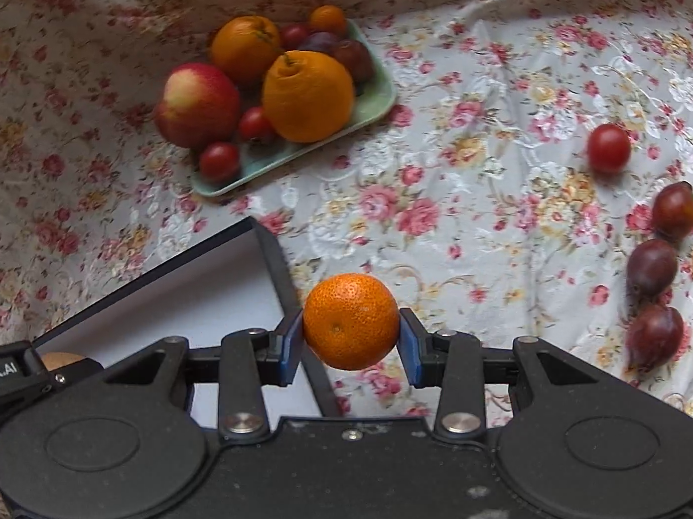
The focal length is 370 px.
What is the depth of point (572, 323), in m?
0.18
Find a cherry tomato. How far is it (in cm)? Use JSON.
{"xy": [609, 148], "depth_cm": 19.4}
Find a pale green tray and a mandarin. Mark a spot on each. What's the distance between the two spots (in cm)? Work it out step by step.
Pale green tray: pixel (369, 108), depth ~ 27.9 cm
Mandarin: pixel (350, 321), depth ~ 11.7 cm
Difference in the image plane ~ 12.2 cm
Depth difference = 27.9 - 11.7 = 16.2 cm
Total distance = sqrt(difference in the image plane**2 + depth difference**2) = sqrt(12.2**2 + 16.2**2) = 20.3 cm
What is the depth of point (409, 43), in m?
0.30
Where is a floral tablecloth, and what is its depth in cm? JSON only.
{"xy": [469, 208], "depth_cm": 22.9}
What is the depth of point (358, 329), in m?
0.12
